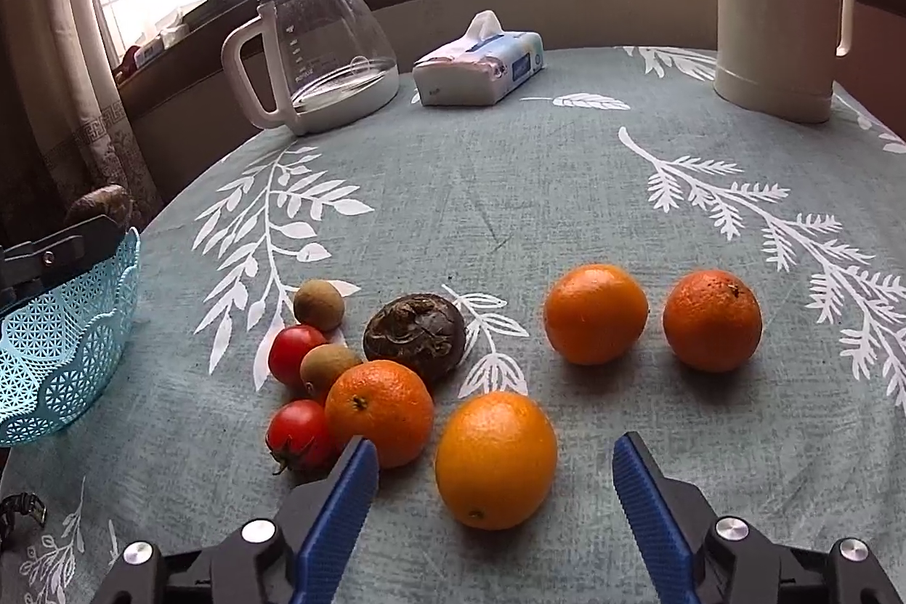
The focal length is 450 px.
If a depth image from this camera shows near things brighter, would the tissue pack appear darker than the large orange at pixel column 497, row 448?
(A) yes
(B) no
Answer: A
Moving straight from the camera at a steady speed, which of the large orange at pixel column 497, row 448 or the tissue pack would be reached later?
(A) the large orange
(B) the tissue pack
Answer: B
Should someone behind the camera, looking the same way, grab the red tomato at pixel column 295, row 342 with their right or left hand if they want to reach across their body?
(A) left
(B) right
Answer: B
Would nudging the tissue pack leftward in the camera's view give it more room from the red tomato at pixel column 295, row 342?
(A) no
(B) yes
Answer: A
